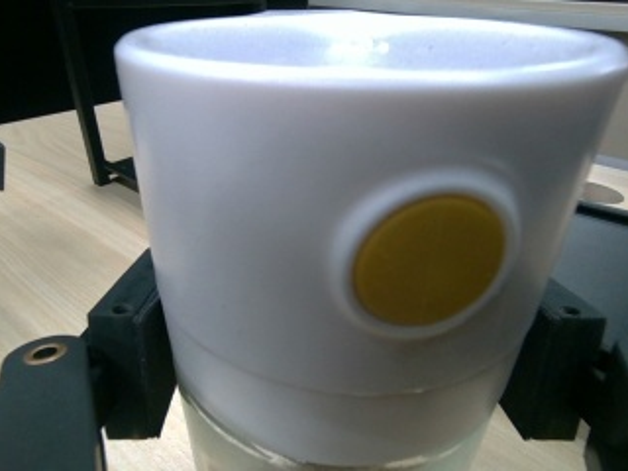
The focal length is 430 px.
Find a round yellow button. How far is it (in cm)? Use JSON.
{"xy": [428, 258], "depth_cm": 4.3}
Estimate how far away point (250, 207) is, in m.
0.04
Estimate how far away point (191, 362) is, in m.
0.06
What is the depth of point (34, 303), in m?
0.22
